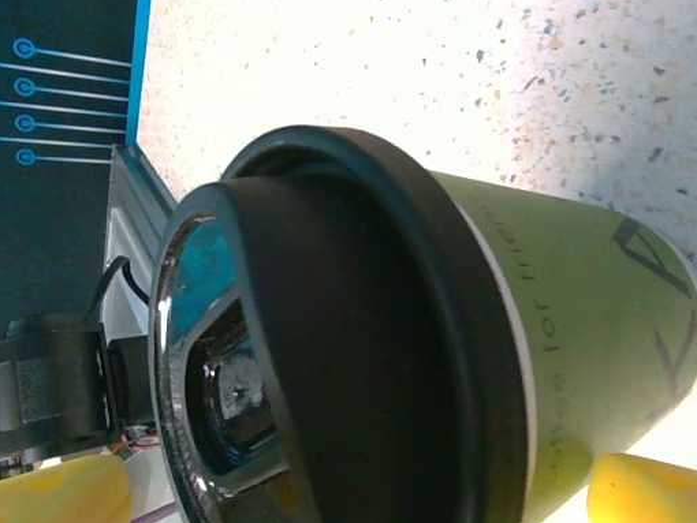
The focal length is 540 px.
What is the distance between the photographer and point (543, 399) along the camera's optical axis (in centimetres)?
7.7

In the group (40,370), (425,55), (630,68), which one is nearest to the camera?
(630,68)

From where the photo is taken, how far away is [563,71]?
16.5cm

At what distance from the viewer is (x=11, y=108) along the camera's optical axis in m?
0.528

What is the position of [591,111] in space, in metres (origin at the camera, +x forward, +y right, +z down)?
(0.159, 0.072, -0.044)

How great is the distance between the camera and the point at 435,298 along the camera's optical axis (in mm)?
69

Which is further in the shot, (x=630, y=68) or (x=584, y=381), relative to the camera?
(x=630, y=68)

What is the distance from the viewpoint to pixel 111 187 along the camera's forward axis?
61.6 cm

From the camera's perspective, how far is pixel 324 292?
68 millimetres

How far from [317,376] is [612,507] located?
0.183 feet

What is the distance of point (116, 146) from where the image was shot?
0.597m

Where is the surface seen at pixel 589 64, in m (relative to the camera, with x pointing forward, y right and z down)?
(0.159, 0.071, -0.058)

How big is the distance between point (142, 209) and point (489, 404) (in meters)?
0.508

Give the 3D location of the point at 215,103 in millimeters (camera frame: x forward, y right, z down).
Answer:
(373, -92, -109)

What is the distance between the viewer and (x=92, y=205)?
625mm

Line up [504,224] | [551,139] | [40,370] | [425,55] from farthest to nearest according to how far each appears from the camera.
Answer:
1. [40,370]
2. [425,55]
3. [551,139]
4. [504,224]

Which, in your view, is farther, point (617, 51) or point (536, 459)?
point (617, 51)

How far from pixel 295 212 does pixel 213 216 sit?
0.016 metres

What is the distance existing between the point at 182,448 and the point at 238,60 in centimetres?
28.9

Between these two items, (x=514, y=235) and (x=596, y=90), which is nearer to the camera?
(x=514, y=235)

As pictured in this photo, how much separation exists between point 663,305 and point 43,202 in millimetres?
634

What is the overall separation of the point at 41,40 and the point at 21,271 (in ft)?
0.863

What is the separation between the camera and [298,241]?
0.237 feet
